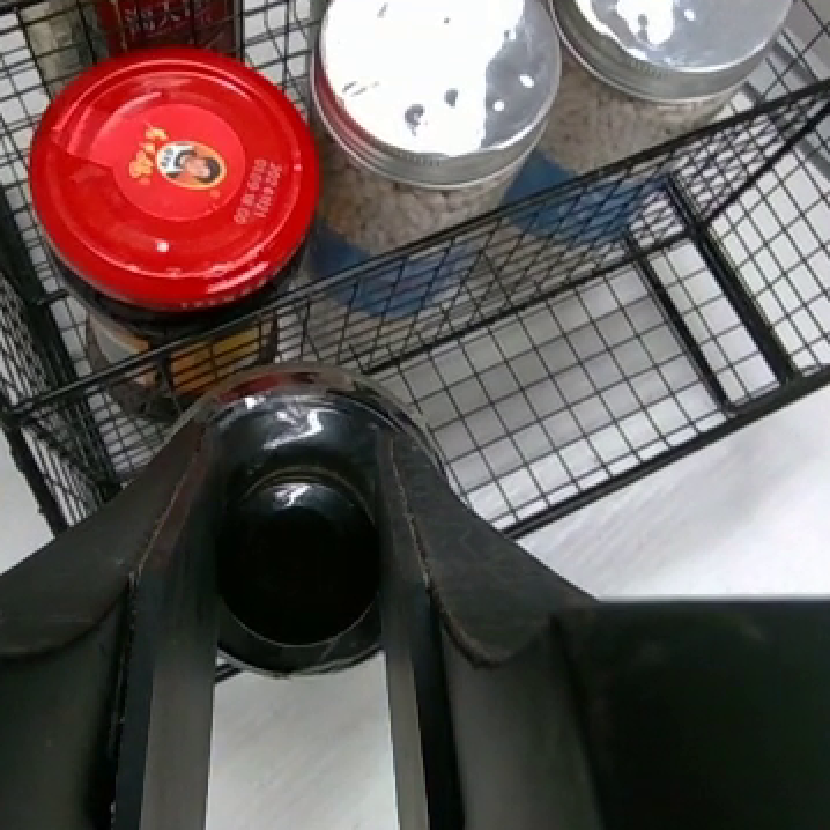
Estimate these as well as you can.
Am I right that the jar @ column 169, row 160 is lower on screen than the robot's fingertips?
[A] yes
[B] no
B
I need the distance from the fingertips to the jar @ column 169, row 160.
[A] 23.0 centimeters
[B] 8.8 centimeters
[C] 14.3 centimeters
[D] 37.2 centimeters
B
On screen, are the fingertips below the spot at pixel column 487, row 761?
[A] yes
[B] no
B
